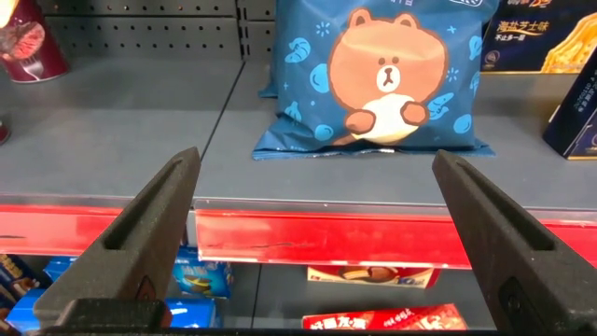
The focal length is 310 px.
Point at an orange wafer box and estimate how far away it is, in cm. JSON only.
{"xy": [438, 317], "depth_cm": 47.7}
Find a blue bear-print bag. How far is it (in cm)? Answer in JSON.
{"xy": [376, 63], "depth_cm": 26.2}
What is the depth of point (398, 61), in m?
0.25
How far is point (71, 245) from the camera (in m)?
0.24
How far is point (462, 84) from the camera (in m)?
0.25
